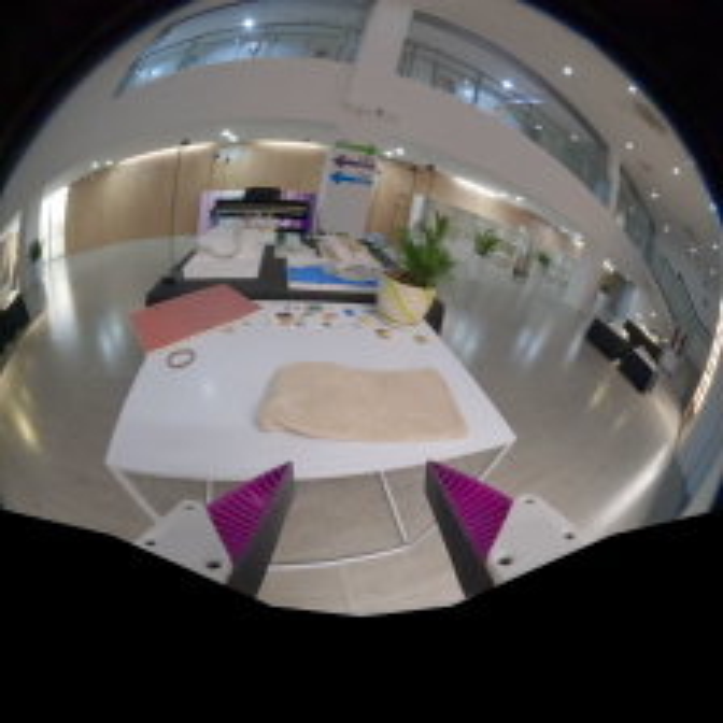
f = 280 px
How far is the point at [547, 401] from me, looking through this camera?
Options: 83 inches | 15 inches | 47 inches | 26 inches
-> 83 inches
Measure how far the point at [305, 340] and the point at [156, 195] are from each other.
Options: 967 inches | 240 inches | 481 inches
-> 240 inches
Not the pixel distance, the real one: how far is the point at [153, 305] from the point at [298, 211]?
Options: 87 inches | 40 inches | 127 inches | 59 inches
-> 127 inches
